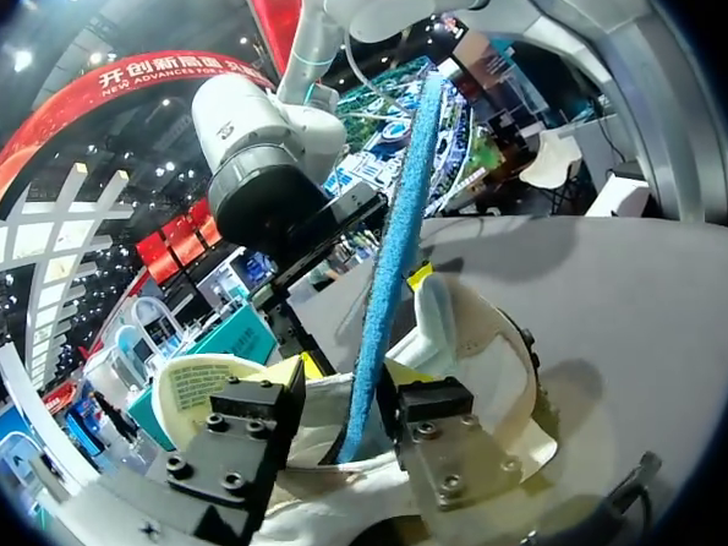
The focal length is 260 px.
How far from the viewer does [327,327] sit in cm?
55.4

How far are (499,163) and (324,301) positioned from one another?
339.1 centimetres

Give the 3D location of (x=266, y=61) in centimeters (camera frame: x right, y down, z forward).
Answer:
(-194.3, -428.1, 367.3)

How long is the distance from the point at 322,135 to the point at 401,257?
0.287m

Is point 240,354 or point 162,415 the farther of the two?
point 240,354

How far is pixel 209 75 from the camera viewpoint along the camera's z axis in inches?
110.51

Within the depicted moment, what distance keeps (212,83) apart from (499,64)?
5.192m

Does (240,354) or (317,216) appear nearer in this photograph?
(317,216)

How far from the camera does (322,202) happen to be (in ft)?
0.614

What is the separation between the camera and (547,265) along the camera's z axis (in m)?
0.235

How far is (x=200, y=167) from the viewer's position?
5201 millimetres

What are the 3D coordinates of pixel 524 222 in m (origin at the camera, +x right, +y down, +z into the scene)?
(0.259, -0.079, 0.355)

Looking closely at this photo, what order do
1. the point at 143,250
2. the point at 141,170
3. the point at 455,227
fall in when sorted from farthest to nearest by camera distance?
the point at 143,250 → the point at 141,170 → the point at 455,227

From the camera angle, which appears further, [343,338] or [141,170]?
[141,170]

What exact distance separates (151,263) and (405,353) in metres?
7.336

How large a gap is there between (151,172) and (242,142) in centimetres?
650.0

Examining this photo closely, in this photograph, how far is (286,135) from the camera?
20.6 centimetres

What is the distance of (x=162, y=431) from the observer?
0.356m

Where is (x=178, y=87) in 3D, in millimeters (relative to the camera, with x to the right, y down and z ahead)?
(-3252, -3260, 2767)

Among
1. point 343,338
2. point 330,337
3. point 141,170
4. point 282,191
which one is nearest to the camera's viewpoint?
point 282,191

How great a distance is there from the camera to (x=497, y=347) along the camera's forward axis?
4.16 inches

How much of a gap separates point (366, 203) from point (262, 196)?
0.233 ft

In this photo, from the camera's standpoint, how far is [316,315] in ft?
2.320
